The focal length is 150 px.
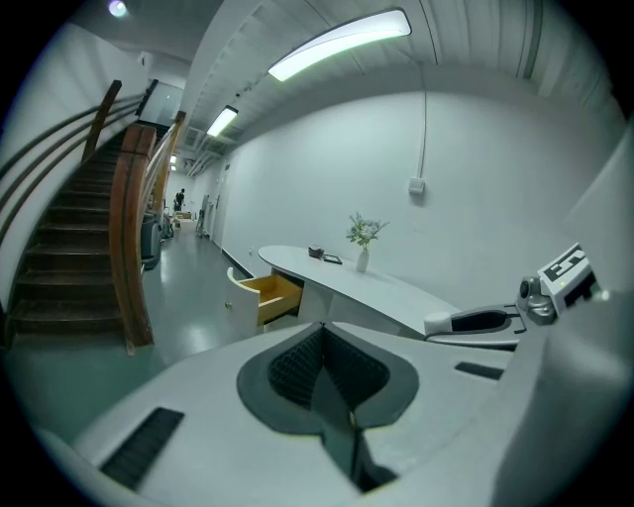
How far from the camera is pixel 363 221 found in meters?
0.781

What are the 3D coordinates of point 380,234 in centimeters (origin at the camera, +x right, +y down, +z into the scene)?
(40.1, -11.2, 93.1)

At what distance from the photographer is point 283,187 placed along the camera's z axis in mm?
1531

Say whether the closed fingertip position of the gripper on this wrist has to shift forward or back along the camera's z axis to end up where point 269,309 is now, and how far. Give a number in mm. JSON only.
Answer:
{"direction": "forward", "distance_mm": 457}

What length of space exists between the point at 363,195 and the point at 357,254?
42.7cm

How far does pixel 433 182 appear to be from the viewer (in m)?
0.723

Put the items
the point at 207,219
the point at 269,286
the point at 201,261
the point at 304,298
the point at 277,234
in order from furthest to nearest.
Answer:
1. the point at 207,219
2. the point at 201,261
3. the point at 277,234
4. the point at 269,286
5. the point at 304,298

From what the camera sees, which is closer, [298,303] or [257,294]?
[257,294]

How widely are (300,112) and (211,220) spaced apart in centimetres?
322.1

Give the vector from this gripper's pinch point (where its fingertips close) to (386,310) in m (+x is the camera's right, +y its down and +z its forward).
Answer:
(0.206, 0.136, 0.324)

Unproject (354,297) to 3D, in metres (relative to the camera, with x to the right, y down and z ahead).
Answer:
(0.118, 0.158, 0.489)

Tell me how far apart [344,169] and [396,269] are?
33.25 inches

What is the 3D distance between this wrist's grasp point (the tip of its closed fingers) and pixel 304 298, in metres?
0.635

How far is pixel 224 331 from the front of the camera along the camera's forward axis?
997 mm

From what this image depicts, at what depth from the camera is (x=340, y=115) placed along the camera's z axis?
3.620 feet

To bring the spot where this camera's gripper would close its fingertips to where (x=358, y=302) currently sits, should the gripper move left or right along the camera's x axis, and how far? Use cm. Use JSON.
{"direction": "right", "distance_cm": 12.0}

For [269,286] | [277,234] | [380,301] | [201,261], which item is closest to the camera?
[380,301]

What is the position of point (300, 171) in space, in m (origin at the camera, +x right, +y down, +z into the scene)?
(-0.187, -0.792, 1.379)

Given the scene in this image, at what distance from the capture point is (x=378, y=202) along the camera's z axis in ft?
3.079

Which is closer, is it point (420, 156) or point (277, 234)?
point (420, 156)

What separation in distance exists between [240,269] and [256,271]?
0.485 meters

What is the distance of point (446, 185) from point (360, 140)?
726 millimetres

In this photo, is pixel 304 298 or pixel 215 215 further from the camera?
pixel 215 215

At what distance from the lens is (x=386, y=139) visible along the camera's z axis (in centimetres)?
87.6

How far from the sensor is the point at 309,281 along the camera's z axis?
0.574m

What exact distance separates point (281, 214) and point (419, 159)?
51.68 inches

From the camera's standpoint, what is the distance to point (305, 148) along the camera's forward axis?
4.428 feet
